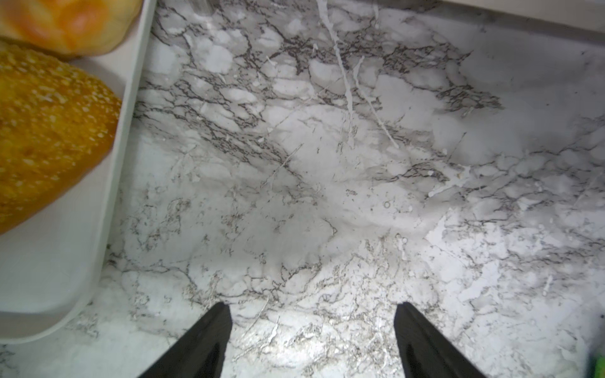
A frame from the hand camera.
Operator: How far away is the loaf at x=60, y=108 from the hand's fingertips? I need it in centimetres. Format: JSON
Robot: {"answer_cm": 15.9}
